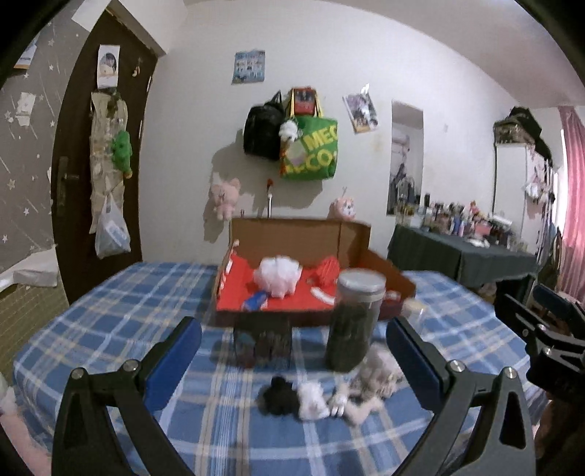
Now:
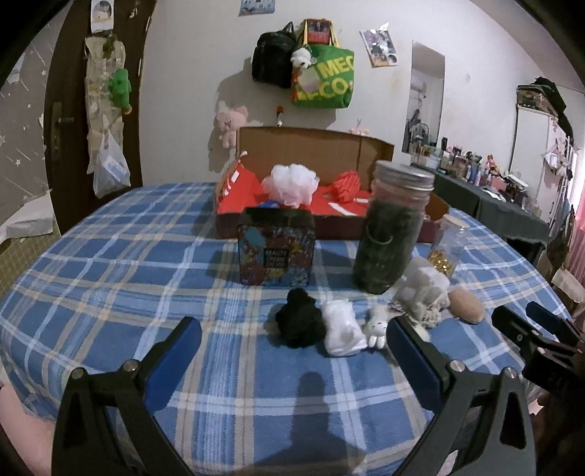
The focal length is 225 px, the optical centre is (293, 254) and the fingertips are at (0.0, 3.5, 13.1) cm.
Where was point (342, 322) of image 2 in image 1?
[311, 399]
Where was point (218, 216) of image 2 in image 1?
[216, 311]
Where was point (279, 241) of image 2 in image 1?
[264, 341]
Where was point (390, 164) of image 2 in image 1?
[350, 277]
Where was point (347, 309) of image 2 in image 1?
[316, 388]
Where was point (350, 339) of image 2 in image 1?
[315, 410]
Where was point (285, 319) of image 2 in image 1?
[269, 397]
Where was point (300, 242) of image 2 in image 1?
[280, 342]
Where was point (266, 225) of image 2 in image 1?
[254, 330]
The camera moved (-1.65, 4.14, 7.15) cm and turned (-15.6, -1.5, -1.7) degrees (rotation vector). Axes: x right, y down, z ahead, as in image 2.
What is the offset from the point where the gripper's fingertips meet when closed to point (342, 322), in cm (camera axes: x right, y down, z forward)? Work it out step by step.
Same point in image 1: (311, 399)
Lens distortion: large, but it mostly cancels out here
With the camera's turn undone = (311, 399) rotated by (15.6, 1.5, 1.7) degrees = (311, 324)
Parallax in x = 311 - 342 = -31 px
Pixels from centre = 311 - 293 = 18 px
Depth = (focal length * move right - pixels from centre * move ahead) / parallax = (225 * (-1.65) - 18 * 7.15) / (-31) = (-371.25 - 128.7) / (-31) = -499.95 / (-31) = 16.1 cm
Right of the camera ~ 3.8 cm
Down from the camera ~ 5.2 cm
Offset = (right, down, depth) - fingertips = (3.8, 5.2, 16.1) - (0.0, 3.5, 13.1) = (3.8, 1.7, 3.0) cm
Would the fingertips close on that exact spot? no
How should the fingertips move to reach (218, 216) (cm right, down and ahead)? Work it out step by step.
Same point in image 1: (216, 311)
Lens distortion: too large to triangulate
Depth ~ 26.9 cm
Right of the camera ~ -9.4 cm
Down from the camera ~ -4.7 cm
Offset = (right, down, depth) - fingertips = (-9.4, -4.7, 26.9) - (0.0, 3.5, 13.1) = (-9.4, -8.2, 13.8) cm
Would the fingertips close on that exact spot? no
